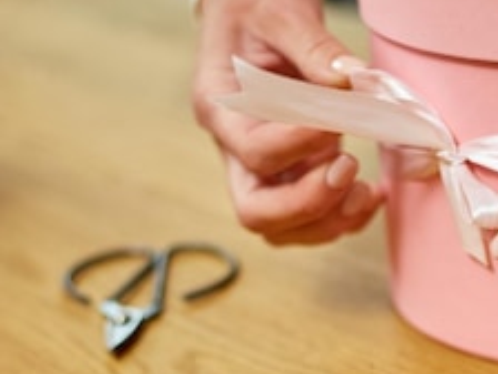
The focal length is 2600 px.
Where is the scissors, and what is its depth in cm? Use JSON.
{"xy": [150, 268], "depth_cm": 114.8}
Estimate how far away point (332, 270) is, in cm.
114.8
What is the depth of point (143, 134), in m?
1.317
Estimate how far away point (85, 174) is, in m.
1.273
